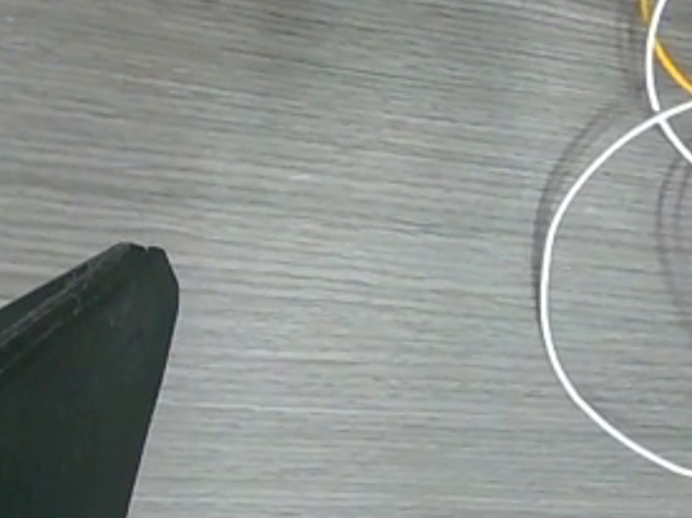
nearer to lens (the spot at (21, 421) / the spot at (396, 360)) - the spot at (21, 421)
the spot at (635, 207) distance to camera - 0.27 metres
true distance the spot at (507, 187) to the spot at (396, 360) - 0.06 metres
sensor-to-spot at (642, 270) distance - 0.28 metres
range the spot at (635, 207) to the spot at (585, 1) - 0.06 metres
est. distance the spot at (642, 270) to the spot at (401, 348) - 0.07 metres
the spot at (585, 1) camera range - 0.24 metres
